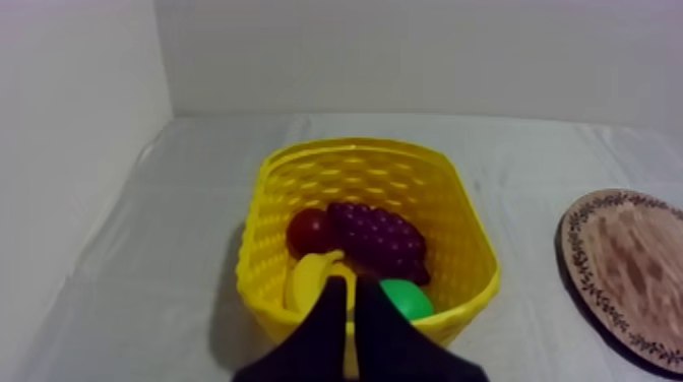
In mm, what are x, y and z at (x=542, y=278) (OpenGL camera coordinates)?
(216, -91, -377)

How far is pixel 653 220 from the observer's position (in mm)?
421

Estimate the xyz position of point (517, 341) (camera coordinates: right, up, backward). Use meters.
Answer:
(0.164, -0.137, -0.321)

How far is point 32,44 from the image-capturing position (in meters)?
0.312

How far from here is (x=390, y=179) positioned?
412 millimetres

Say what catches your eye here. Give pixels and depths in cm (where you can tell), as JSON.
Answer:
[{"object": "yellow basket", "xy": [351, 150], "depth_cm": 40.5}, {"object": "small red fruit", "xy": [308, 229], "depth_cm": 39.2}, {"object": "green pear", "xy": [407, 301]}, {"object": "banana", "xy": [309, 276], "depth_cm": 35.3}]

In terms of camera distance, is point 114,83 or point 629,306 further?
point 114,83

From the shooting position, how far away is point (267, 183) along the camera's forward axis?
0.367 meters

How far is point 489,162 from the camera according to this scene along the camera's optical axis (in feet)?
1.815

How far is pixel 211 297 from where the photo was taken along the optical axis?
0.377 m

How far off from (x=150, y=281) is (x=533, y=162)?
550mm

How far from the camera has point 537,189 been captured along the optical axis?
0.499 m

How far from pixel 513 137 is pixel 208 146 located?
1.648 ft

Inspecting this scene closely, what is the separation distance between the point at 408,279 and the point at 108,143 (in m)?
0.446

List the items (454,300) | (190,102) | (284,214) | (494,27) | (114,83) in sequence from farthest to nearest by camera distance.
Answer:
(190,102), (494,27), (114,83), (284,214), (454,300)

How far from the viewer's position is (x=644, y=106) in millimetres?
631

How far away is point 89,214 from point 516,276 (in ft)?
1.746
